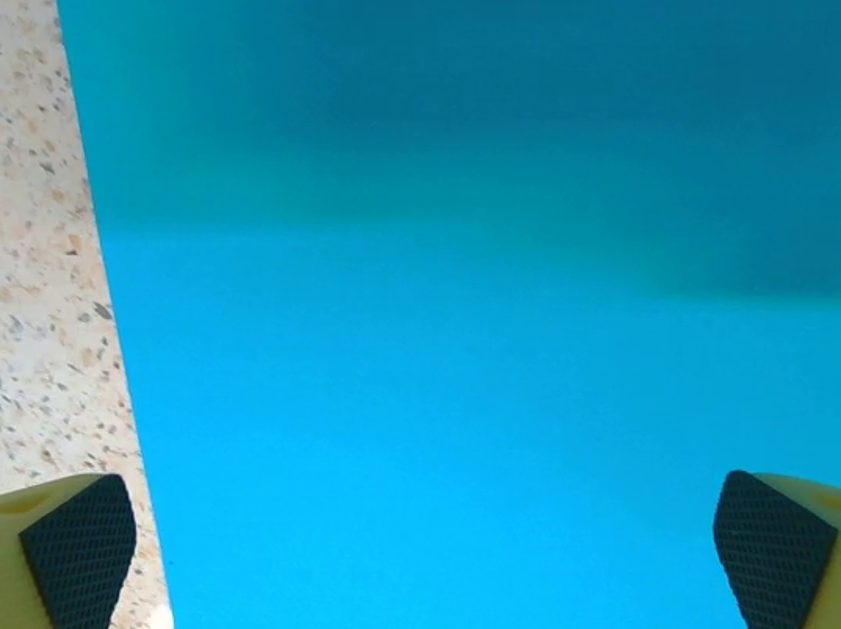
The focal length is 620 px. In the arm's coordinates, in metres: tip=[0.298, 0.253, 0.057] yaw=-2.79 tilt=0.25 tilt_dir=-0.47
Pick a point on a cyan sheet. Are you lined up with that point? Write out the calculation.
Cyan sheet: pixel (461, 288)
Going straight down, the gripper lands at: (460, 368)
Offset right in the picture ≈ 0.001 m
Offset up in the picture ≈ 0.019 m
Picture right, in the arm's axes = (cos(yaw), sin(yaw)) = (cos(-2.79), sin(-2.79)) = (-0.939, -0.344)
Picture up, in the arm's axes = (-sin(yaw), cos(yaw)) = (0.344, -0.939)
Move = offset right × picture right + offset up × picture up = 0.001 × (-0.939, -0.344) + 0.019 × (0.344, -0.939) = (0.006, -0.018) m
Target = tip + move = (0.298, 0.253) + (0.006, -0.018) = (0.304, 0.235) m
Distance to move = √(0.006² + (-0.018)²) = 0.019 m
Lined up (within 0.02 m)? 0.019 < 0.02, so yes
